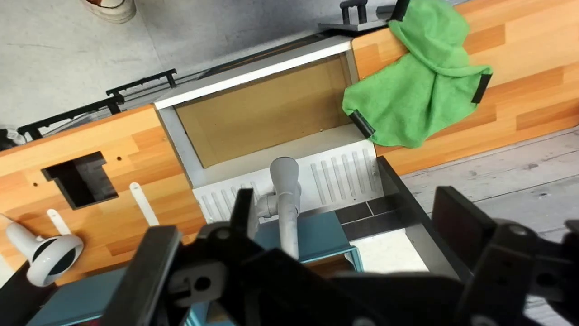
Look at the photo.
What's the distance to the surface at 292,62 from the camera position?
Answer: 527 mm
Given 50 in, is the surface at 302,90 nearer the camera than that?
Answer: yes
